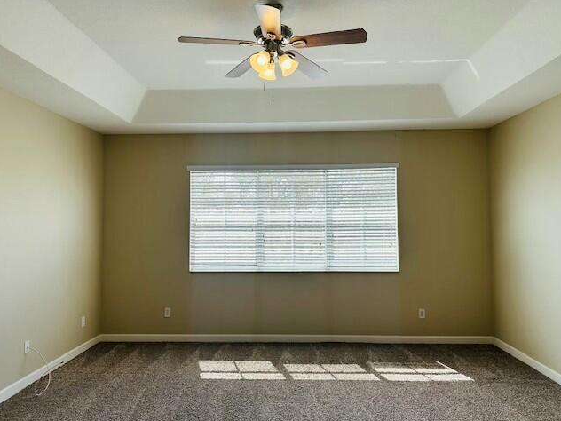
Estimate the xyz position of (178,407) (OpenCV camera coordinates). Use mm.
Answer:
(-784, 1518, 3086)

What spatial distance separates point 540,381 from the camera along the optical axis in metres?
3.55

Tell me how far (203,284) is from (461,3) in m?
3.79

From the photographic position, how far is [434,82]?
161 inches

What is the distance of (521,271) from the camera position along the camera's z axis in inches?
162

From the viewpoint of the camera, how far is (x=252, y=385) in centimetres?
349

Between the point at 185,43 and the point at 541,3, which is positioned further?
the point at 185,43

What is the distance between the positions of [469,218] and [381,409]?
8.58 feet

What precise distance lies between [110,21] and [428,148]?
11.8ft

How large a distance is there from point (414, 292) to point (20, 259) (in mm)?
4054

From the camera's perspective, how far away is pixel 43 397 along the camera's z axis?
10.7 feet

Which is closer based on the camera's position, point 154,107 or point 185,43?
point 185,43

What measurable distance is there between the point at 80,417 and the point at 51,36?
2735 mm

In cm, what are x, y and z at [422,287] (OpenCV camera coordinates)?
(168, 90, 470)

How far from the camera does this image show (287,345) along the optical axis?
4625mm

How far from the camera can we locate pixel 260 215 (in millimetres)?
4832

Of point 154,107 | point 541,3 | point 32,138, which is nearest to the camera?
point 541,3

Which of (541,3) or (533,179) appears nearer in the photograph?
(541,3)

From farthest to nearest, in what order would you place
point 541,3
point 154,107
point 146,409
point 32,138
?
point 154,107, point 32,138, point 146,409, point 541,3

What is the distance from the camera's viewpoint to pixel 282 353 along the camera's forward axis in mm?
4356

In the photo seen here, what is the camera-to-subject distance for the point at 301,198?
483 cm

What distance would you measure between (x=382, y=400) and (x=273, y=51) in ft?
9.08

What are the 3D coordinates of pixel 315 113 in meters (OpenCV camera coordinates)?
(0.38, -1.04, 4.29)
